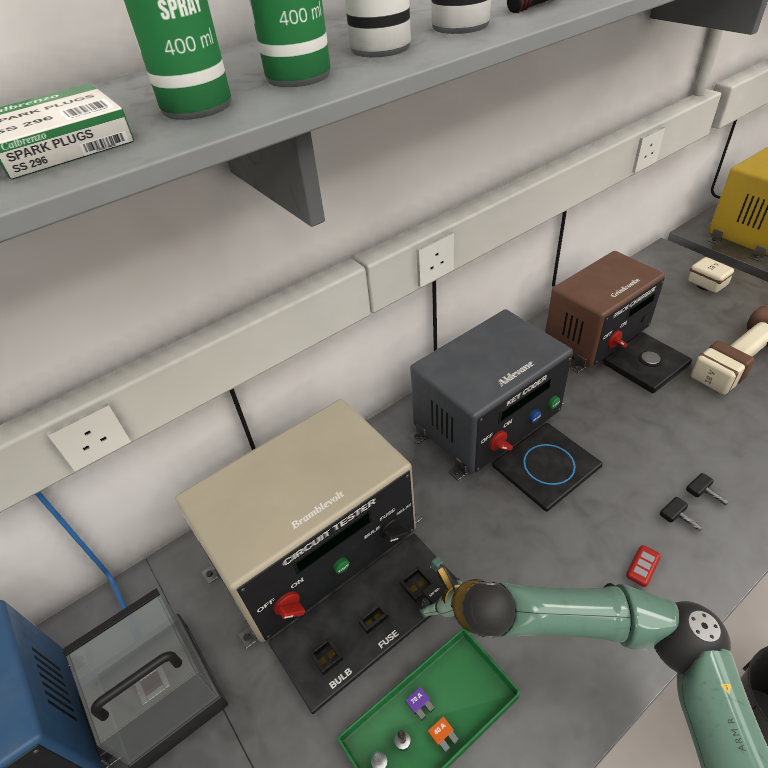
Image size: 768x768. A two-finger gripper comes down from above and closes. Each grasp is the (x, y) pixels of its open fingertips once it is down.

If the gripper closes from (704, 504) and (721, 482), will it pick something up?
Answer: Yes

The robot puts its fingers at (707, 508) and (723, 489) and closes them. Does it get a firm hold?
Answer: Yes

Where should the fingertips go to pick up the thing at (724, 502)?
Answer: [[689, 502], [716, 478]]

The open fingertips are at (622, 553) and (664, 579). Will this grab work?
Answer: Yes

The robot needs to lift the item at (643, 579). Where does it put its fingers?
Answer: [[625, 558], [659, 577]]

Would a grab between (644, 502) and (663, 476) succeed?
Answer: No

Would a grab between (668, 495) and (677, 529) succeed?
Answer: Yes

